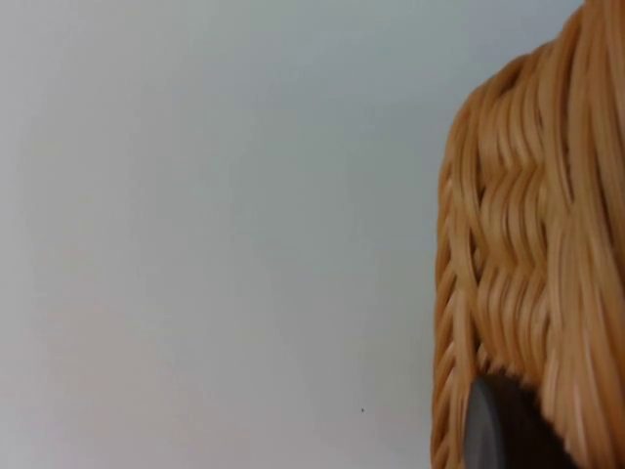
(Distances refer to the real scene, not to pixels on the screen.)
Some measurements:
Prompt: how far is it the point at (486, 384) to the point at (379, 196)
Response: about 0.168 m

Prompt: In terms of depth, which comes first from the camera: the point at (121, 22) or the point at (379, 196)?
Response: the point at (121, 22)

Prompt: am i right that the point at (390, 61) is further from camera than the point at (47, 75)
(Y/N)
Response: Y

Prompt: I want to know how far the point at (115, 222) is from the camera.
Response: about 0.226 m

